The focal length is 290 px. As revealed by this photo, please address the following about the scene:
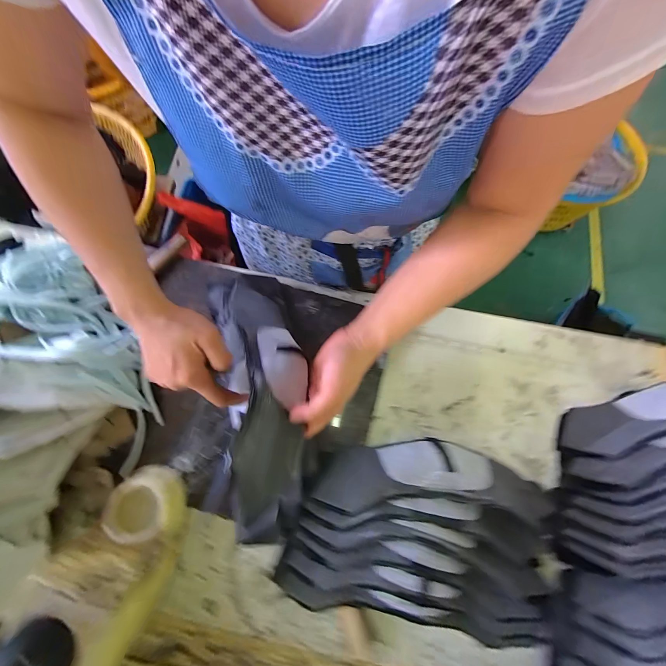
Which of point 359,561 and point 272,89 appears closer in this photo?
point 272,89

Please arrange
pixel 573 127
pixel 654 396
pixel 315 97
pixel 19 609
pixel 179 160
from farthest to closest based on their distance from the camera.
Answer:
pixel 179 160 > pixel 654 396 > pixel 19 609 > pixel 573 127 > pixel 315 97

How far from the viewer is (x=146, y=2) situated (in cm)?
15.4

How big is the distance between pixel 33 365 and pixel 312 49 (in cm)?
49.0

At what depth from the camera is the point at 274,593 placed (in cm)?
40.2

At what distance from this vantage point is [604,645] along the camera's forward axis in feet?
1.075

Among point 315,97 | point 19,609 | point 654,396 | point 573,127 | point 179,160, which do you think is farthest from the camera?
point 179,160

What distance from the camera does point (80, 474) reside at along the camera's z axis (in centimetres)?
41.4

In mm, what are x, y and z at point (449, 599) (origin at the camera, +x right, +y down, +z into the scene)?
(148, 337, 366)

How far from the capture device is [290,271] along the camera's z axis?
0.453 meters

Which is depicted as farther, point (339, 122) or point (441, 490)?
point (441, 490)

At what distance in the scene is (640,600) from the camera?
13.02 inches

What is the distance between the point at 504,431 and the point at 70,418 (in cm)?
61.3

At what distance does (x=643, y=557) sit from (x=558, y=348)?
0.275 metres

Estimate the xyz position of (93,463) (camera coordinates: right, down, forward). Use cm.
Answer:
(-34.4, 18.8, 41.6)

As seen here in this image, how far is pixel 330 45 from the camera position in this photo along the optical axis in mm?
152

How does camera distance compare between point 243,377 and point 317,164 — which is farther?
point 243,377

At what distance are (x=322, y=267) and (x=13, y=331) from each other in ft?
1.455

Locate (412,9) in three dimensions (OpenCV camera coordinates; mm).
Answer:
(36, -145, 130)

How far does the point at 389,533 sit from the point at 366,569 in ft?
0.161

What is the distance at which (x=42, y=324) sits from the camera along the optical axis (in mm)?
417

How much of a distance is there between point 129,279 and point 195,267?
7.97 inches

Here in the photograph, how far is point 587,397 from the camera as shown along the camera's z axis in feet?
1.491
